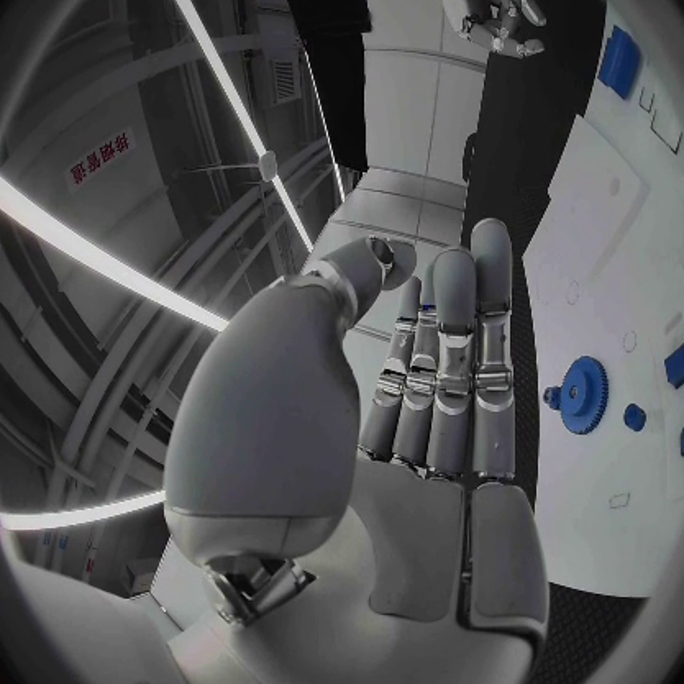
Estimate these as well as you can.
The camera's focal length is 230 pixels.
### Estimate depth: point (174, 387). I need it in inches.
80.9

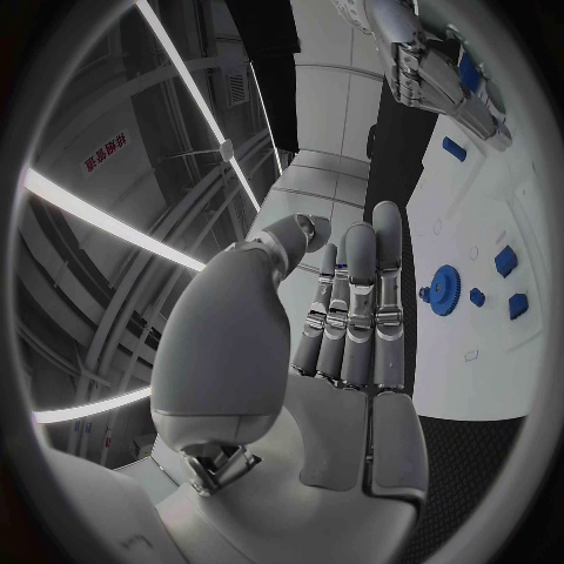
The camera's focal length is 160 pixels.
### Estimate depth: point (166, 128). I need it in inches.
68.2

